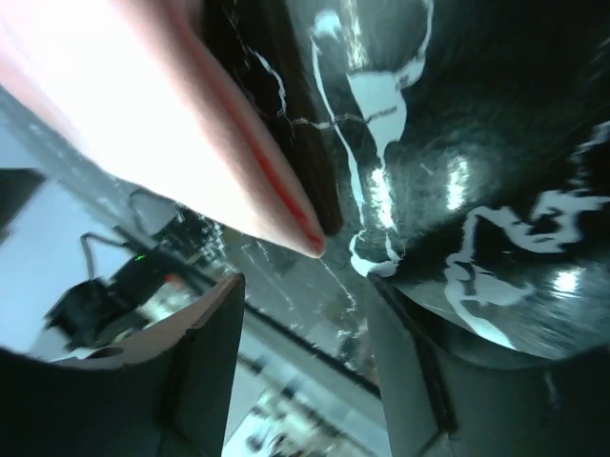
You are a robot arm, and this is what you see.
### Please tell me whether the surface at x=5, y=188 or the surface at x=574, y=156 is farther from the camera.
the surface at x=5, y=188

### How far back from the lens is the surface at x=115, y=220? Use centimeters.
54.4 cm

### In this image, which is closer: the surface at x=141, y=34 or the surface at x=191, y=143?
the surface at x=141, y=34

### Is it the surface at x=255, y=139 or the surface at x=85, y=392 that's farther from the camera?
the surface at x=255, y=139

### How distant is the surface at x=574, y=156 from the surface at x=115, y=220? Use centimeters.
58.3 cm

